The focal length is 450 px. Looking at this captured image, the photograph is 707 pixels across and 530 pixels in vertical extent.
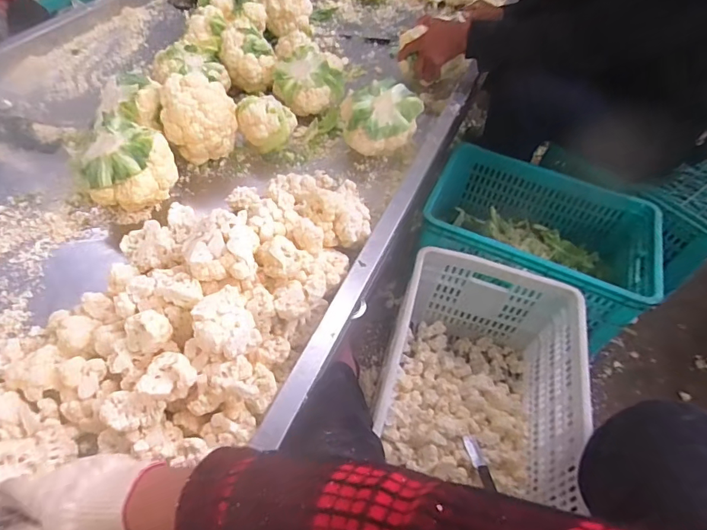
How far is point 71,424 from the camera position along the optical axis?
55.3cm

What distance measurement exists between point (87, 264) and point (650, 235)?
1.253 m

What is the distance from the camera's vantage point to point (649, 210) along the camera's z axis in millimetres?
1163

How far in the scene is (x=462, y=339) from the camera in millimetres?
1127

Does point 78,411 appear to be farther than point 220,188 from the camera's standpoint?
No

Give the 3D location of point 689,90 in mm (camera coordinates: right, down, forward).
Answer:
(809, -422, 1144)

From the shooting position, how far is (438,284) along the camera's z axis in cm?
106.1

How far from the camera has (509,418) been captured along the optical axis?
97.3 centimetres

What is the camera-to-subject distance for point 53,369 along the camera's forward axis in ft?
1.853

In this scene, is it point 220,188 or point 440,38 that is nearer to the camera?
point 220,188

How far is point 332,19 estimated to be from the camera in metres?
1.438

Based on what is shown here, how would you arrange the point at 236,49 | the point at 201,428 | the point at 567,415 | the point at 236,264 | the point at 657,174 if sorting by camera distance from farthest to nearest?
the point at 657,174, the point at 236,49, the point at 567,415, the point at 236,264, the point at 201,428

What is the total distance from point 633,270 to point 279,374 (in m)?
0.939

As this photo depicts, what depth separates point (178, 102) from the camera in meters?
0.824

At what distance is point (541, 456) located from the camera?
896 millimetres

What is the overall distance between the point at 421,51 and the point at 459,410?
2.711ft

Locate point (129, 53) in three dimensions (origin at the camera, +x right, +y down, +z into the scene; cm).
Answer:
(-59.9, -56.5, 117.8)

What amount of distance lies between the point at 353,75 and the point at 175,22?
59.2 cm

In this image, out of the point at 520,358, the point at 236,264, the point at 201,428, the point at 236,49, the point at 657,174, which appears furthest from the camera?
the point at 657,174

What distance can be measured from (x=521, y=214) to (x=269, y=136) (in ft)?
2.401

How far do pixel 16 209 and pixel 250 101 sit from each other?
19.02 inches

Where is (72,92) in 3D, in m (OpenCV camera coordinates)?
(-0.674, -0.414, 1.052)

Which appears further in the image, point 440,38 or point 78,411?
point 440,38
